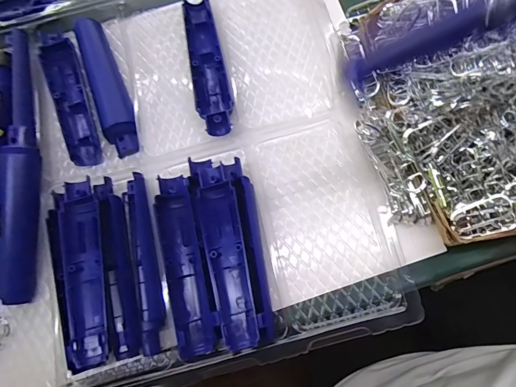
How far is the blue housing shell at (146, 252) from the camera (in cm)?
33.7
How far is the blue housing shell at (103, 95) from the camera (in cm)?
39.5
